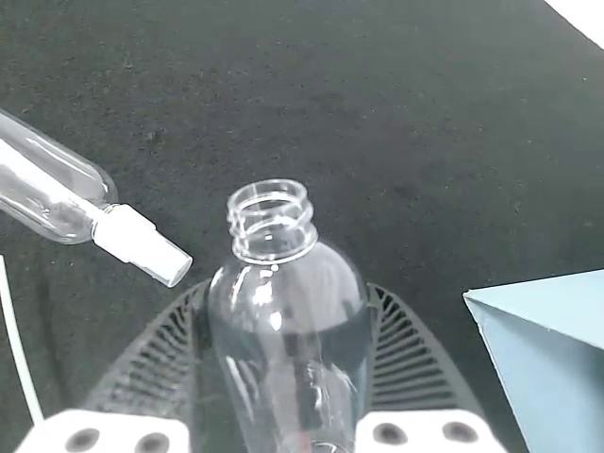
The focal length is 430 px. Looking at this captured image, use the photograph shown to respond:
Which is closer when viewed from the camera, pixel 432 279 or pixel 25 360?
pixel 25 360

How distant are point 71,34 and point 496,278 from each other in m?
0.294

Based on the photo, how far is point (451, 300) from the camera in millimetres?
216

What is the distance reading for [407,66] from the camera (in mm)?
285

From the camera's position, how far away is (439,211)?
0.782ft

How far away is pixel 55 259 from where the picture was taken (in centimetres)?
20.6

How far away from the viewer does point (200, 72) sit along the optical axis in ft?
0.881

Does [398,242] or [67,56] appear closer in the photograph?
[398,242]

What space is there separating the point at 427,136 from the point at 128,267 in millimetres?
185

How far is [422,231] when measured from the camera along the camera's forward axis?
232 millimetres

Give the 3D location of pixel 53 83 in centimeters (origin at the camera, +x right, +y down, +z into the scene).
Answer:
(-14.4, -8.2, 25.5)

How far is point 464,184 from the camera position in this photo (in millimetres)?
248

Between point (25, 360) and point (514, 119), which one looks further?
point (514, 119)

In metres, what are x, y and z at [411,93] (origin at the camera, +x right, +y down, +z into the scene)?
(0.074, -0.082, 0.275)

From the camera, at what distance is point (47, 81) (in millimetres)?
255

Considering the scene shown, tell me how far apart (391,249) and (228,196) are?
0.299ft

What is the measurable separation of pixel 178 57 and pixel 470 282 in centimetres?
21.9
